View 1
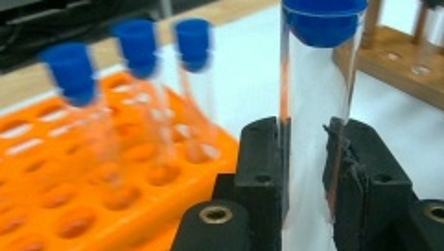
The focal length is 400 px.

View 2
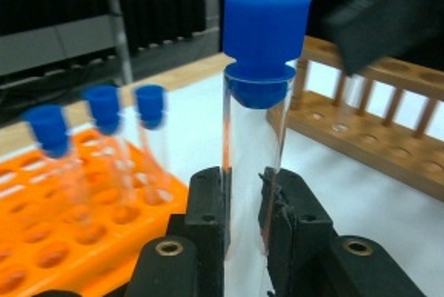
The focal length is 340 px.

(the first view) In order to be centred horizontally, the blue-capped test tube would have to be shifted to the right.
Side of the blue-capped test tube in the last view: left.
